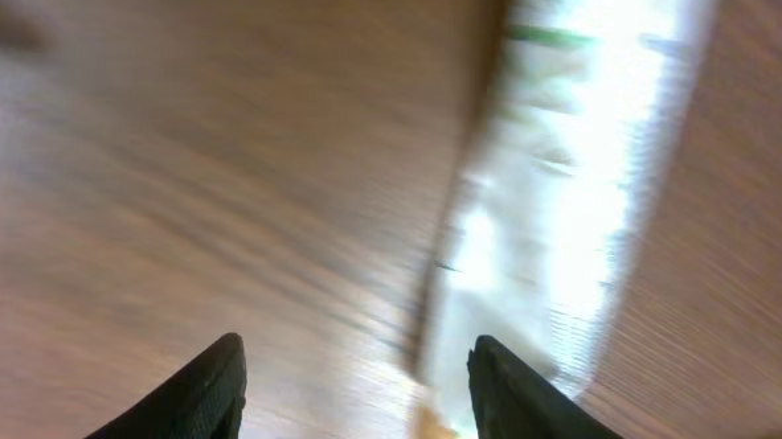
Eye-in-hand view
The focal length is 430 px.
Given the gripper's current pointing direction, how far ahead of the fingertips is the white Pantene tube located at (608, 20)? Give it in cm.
7.6

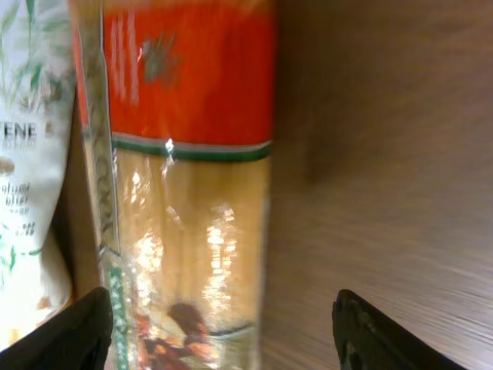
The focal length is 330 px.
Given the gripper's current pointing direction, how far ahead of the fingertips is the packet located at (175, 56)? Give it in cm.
3.9

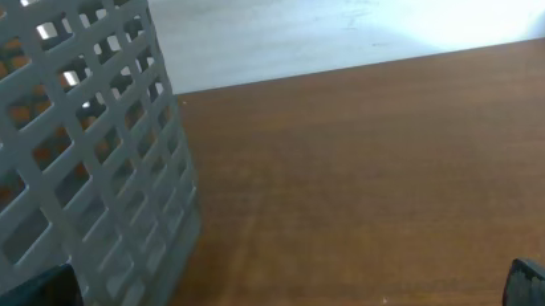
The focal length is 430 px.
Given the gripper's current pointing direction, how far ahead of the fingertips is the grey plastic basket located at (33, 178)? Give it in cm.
9.8

